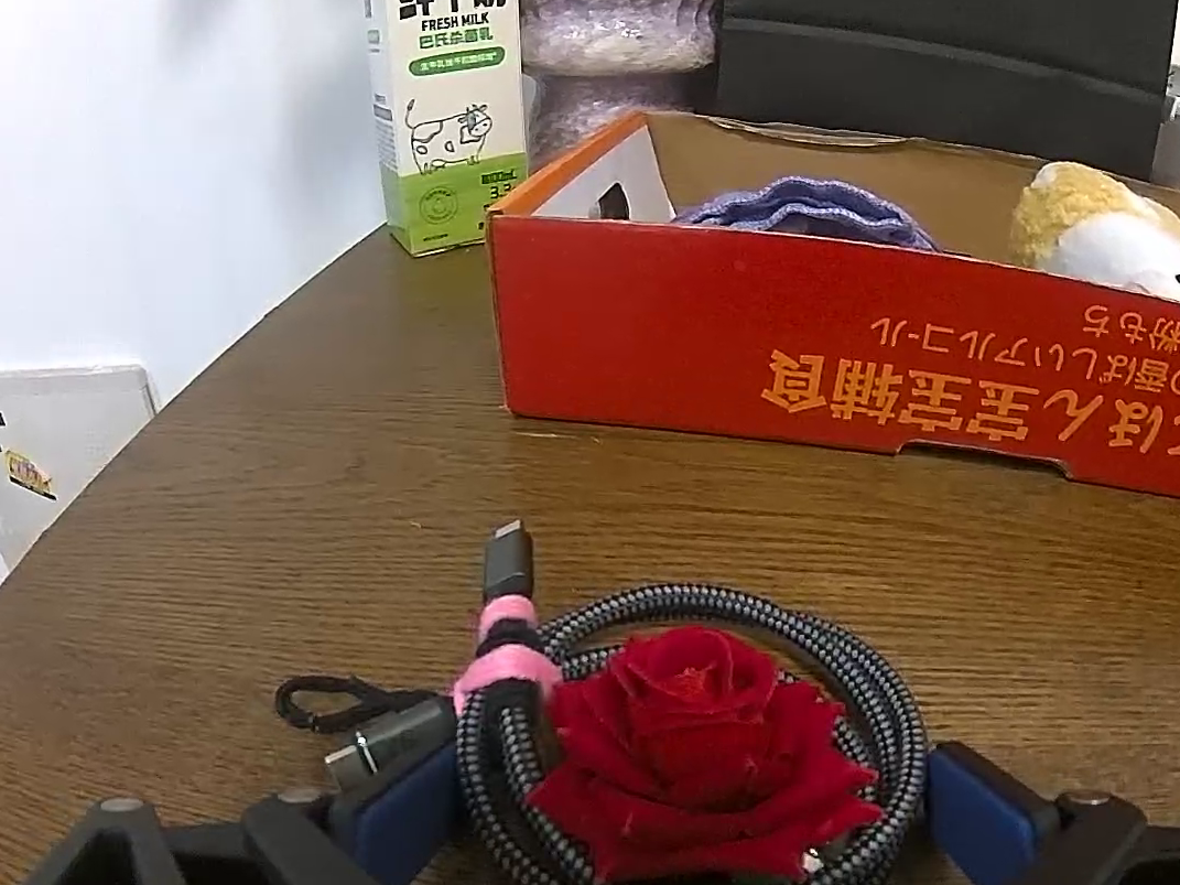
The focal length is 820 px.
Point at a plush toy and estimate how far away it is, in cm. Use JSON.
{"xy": [1085, 223], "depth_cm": 25.6}
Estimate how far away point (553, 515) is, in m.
0.230
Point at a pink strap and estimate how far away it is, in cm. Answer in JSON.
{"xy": [510, 661], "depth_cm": 14.9}
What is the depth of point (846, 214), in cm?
26.0
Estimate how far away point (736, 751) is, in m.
0.126
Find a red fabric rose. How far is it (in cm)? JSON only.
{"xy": [700, 761], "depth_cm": 12.5}
